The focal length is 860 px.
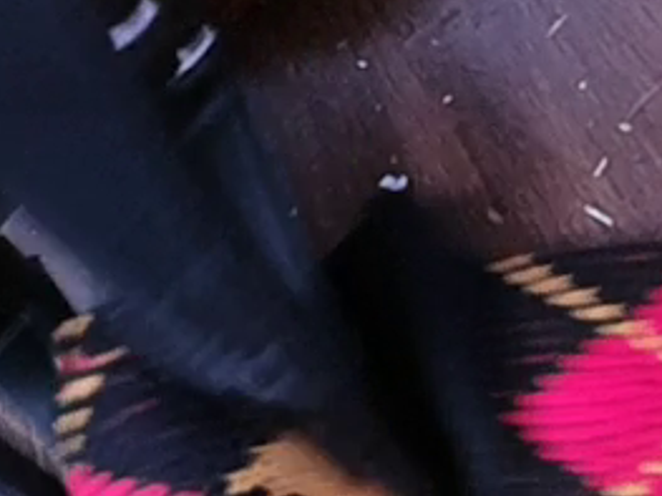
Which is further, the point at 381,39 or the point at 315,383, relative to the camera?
the point at 381,39

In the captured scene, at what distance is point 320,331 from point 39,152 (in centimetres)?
3.7

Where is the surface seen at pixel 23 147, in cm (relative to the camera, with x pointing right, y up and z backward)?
(-2.8, 1.0, -7.6)

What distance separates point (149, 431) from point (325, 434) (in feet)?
0.060

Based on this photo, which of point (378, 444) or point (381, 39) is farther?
point (381, 39)

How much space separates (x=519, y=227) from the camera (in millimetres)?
114

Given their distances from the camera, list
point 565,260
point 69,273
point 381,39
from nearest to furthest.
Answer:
point 69,273 → point 565,260 → point 381,39

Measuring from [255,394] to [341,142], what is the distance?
0.062m

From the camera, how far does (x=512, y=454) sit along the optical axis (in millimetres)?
92

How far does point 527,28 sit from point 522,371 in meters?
0.053

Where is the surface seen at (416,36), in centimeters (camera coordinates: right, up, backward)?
(1.4, 3.4, -13.5)

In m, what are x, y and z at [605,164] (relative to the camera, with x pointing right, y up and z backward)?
(0.036, 0.011, -0.109)

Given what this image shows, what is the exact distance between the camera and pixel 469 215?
0.394ft

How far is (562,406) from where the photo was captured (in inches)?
3.64

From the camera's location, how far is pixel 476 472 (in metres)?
0.093

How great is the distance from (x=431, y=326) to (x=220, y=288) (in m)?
0.033

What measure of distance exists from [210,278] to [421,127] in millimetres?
58

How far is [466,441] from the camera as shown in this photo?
0.311ft

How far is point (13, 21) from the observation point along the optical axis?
7.2 cm

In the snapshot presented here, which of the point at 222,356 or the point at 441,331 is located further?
the point at 441,331

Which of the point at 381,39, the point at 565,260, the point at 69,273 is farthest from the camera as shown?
the point at 381,39

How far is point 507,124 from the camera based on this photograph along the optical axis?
4.72 inches

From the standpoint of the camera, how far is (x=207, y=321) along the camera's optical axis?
83mm
